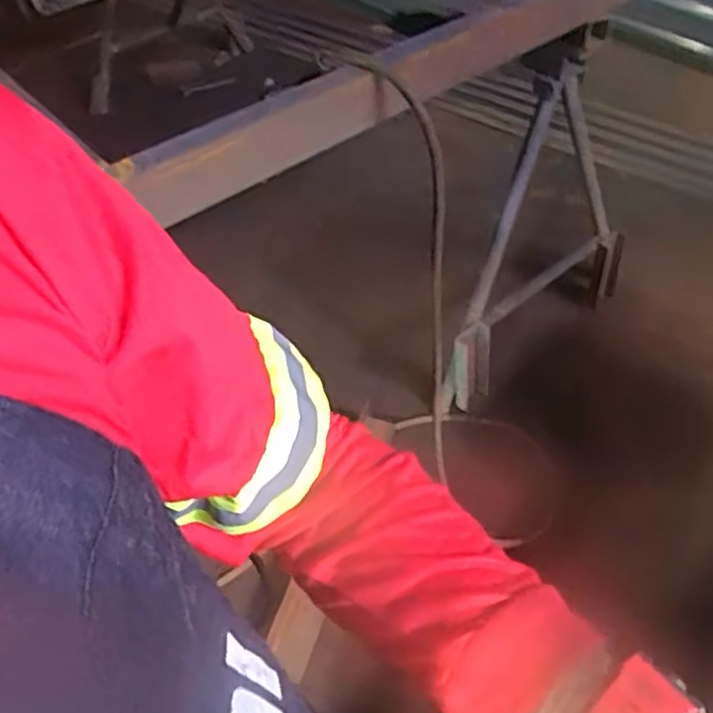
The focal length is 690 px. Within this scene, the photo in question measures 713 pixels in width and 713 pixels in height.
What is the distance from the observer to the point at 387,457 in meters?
0.377

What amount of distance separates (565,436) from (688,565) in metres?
0.480

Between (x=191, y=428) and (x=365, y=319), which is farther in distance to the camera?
(x=365, y=319)

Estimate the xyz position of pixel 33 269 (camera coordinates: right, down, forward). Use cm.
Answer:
(-9.9, -2.7, 21.8)

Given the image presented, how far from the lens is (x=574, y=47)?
1.175 metres

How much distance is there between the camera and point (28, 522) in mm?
194

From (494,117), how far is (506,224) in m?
1.256

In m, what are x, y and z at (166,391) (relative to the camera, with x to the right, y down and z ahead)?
(-0.073, 0.013, 0.273)

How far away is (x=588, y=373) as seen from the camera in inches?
81.06

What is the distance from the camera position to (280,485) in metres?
0.335

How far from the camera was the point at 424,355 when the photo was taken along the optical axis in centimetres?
220.5

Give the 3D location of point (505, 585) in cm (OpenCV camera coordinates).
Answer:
(6.8, 10.3, 31.7)

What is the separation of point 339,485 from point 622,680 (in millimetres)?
162

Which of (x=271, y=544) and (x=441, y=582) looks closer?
(x=441, y=582)

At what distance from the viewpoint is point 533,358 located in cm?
226.0

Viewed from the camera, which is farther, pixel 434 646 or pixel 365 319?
pixel 365 319

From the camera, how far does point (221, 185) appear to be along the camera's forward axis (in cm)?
92.4

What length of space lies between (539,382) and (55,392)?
207.6cm

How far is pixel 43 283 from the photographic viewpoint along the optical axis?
0.221m

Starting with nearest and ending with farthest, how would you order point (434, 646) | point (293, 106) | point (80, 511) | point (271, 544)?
point (80, 511) → point (434, 646) → point (271, 544) → point (293, 106)

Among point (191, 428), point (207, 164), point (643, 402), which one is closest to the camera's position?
point (191, 428)

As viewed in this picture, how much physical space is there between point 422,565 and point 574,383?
6.120 feet

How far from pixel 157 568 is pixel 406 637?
0.468 feet
